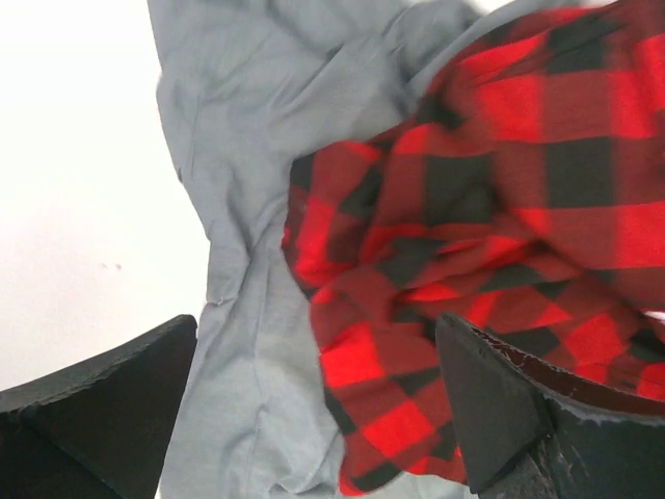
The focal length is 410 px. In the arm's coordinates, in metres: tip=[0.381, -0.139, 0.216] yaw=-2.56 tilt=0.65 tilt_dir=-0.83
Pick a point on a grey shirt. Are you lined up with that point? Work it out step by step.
Grey shirt: at (261, 136)
Where the gripper would land if lowered straight down: (342, 262)
Offset right in the image ≈ -0.062 m
Offset up in the image ≈ 0.078 m
Image right, in the arm's axes = (cos(yaw), sin(yaw)) = (cos(-2.56), sin(-2.56)) = (-0.836, -0.549)
Image up, in the arm's axes = (-sin(yaw), cos(yaw)) = (0.549, -0.836)
Move = offset right · image right + offset up · image up = -0.062 · (-0.836, -0.549) + 0.078 · (0.549, -0.836) = (0.095, -0.031) m
Goal = tip + move = (0.381, -0.139) + (0.095, -0.031) = (0.476, -0.170) m
Length of the move = √(0.095² + (-0.031)²) = 0.100 m
Lined up (within 0.02 m)? 0.100 ≥ 0.02, so no
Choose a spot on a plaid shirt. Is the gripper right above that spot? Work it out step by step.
Plaid shirt: at (488, 208)
Where the gripper would land if lowered straight down: (342, 262)
Offset right in the image ≈ 0.081 m
Offset up in the image ≈ 0.035 m
Image right, in the arm's axes = (cos(yaw), sin(yaw)) = (cos(-2.56), sin(-2.56)) = (-0.836, -0.549)
Image up, in the arm's axes = (-sin(yaw), cos(yaw)) = (0.549, -0.836)
Move = offset right · image right + offset up · image up = 0.081 · (-0.836, -0.549) + 0.035 · (0.549, -0.836) = (-0.049, -0.074) m
Goal = tip + move = (0.381, -0.139) + (-0.049, -0.074) = (0.332, -0.213) m
Length of the move = √((-0.049)² + (-0.074)²) = 0.089 m
Lined up (within 0.02 m)? 0.089 ≥ 0.02, so no
